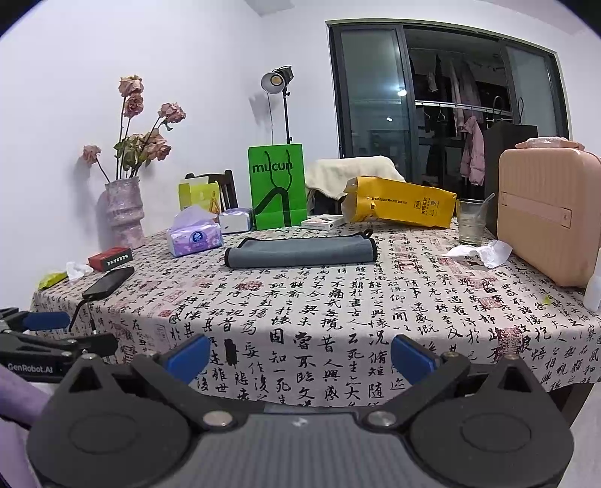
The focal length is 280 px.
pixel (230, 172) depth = 157.8 centimeters
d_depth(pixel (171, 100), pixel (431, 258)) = 52.2 centimeters
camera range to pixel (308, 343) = 31.8 centimeters
